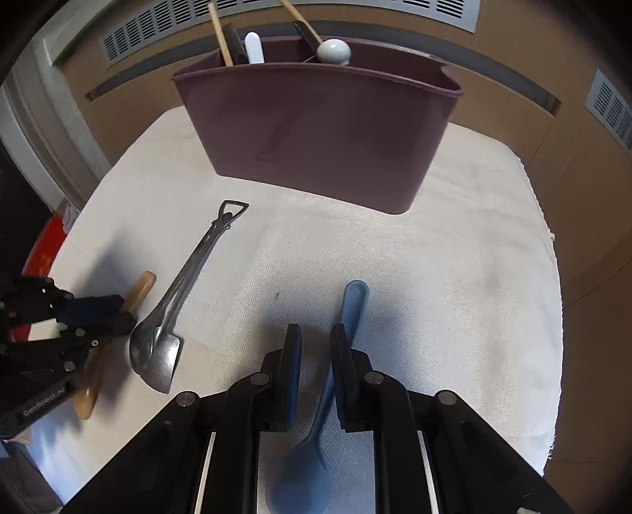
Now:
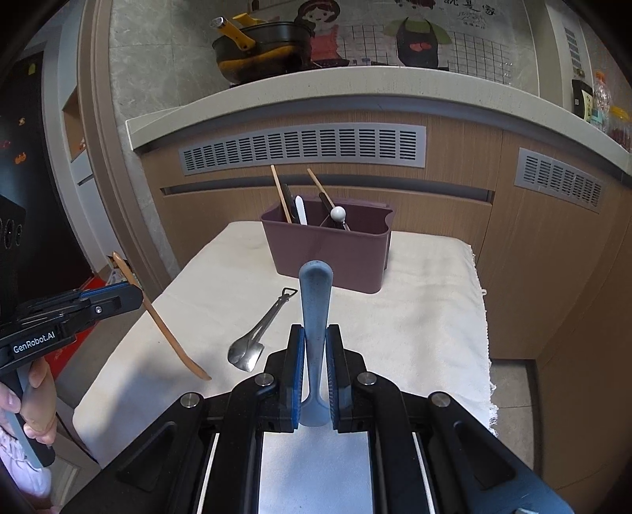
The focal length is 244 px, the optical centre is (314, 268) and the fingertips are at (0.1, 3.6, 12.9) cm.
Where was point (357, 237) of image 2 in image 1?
[381, 84]
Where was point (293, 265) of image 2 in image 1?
[244, 156]
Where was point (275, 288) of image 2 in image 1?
[208, 204]
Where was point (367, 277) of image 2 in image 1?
[395, 180]
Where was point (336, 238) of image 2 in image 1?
[333, 89]
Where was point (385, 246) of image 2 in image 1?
[447, 113]
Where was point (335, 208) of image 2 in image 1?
[328, 42]
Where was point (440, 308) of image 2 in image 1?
[511, 258]
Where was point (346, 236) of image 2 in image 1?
[354, 80]
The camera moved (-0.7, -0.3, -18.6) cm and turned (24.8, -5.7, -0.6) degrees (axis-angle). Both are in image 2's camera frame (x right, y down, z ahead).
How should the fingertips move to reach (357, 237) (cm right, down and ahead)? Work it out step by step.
Same point in image 1: (381, 84)
Lens distortion: too large to triangulate
Estimated depth ≈ 29.9 cm
Right of the camera = (x - centre x) · depth / focal length = (357 - 314) · 29.9 / 244 = 5.3 cm
Down from the camera = (y - centre y) · depth / focal length = (237 - 268) · 29.9 / 244 = -3.8 cm
From the fingertips = (right, down, depth) - fingertips = (5.3, -3.8, 29.9) - (0.1, 3.6, 12.9) = (5.2, -7.4, 17.0) cm
Between the fingers? no
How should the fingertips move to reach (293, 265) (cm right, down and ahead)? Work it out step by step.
Same point in image 1: (244, 156)
Lens distortion: too large to triangulate
Estimated depth ≈ 38.2 cm
Right of the camera = (x - centre x) · depth / focal length = (293 - 314) · 38.2 / 244 = -3.3 cm
Down from the camera = (y - centre y) · depth / focal length = (265 - 268) · 38.2 / 244 = -0.5 cm
From the fingertips = (right, down, depth) - fingertips = (-3.3, -0.5, 38.2) - (0.1, 3.6, 12.9) = (-3.4, -4.1, 25.3) cm
Between the fingers? no
